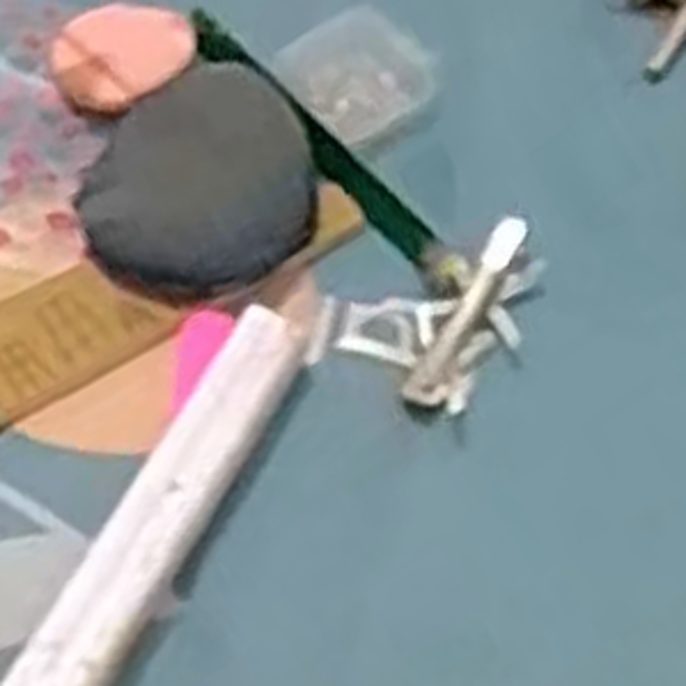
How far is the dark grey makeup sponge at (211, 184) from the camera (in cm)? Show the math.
Endpoints: (76, 194), (317, 193)
Real span ≈ 5.8 cm
Span in the image = √((317 - 76)² + (194 - 193)²) = 241 px
Focal length ≈ 1730 px
Depth = focal length · real span / span in the image = 1730 · 5.8 / 241 = 41.6 cm
